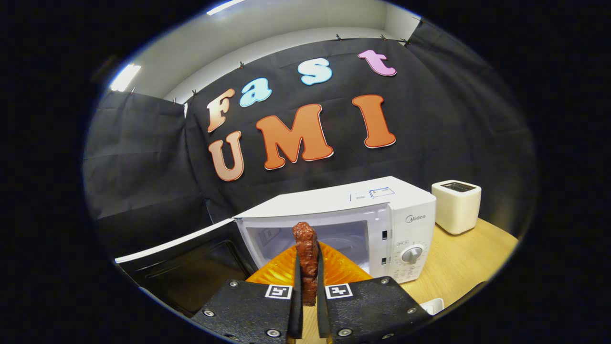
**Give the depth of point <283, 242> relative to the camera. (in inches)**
19.6 in

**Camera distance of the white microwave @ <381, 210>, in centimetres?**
23.6 cm

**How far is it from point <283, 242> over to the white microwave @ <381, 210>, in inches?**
15.6 in

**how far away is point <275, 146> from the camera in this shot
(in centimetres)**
76.2 cm

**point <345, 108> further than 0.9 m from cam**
nope

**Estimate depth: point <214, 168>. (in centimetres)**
92.2 cm

